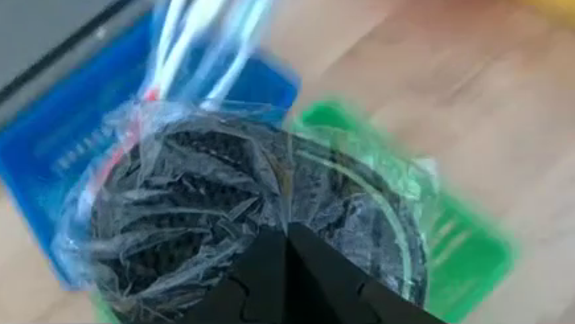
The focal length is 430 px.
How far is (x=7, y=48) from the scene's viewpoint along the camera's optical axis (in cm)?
156.3

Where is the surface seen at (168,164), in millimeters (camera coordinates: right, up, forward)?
(-34, -1, 118)

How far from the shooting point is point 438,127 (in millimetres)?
275

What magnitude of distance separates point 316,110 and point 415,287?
0.123m

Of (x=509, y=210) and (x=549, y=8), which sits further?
(x=549, y=8)

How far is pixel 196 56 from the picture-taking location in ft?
0.776

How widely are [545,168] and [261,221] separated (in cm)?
20.8

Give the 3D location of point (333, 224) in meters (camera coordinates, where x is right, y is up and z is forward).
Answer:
(0.012, -0.017, 0.118)

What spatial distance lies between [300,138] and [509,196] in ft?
0.579

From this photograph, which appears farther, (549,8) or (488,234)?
(549,8)

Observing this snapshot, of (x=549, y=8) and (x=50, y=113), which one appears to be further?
(x=549, y=8)

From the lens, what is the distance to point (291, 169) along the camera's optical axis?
12.0 centimetres

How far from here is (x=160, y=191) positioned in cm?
11.6

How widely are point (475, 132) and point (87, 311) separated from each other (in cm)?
25.8

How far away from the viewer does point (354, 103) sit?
0.289 metres

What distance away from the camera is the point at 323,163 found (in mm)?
123

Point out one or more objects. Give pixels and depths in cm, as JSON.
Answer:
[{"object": "wrapped dark round disc", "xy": [214, 204], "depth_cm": 11.6}]

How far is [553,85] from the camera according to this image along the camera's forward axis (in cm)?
27.9
